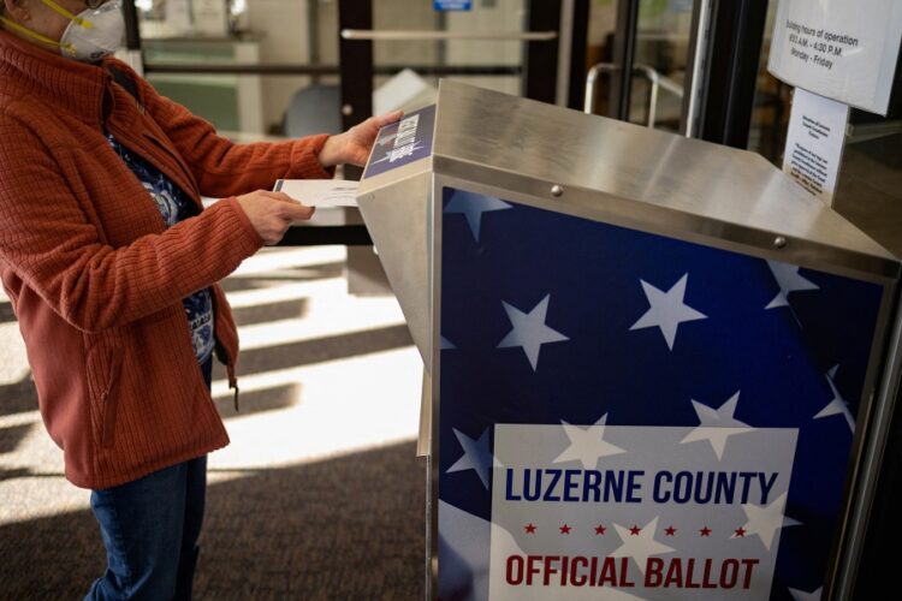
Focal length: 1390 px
> How far does the camera sit from the silver door handle at pixel (447,34)?
[A] 1.02 metres [B] 10.81 metres [C] 2.24 metres [D] 4.92 metres
D
